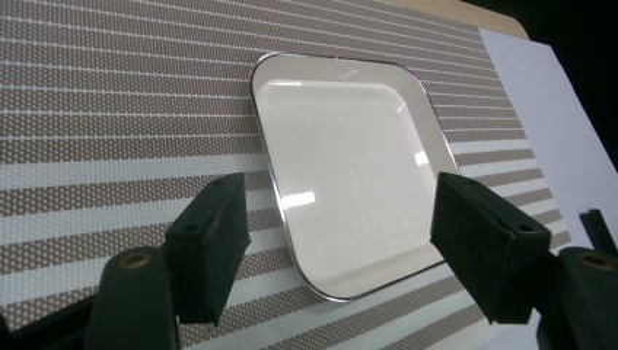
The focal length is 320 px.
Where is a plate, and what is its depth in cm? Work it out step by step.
Pixel: (350, 159)
Edge pixels: (336, 59), (391, 283)
Size in the image = √((391 − 336)² + (283 − 59)²) = 231 px
Physical size ≈ 15.5 cm
Depth = focal length × physical size / size in the image = 320 × 15.5 / 231 = 21.5 cm
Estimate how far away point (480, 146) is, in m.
0.298
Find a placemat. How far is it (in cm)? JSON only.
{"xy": [110, 110], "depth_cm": 15.8}
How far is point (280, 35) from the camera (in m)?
0.229
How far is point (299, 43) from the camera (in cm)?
23.5
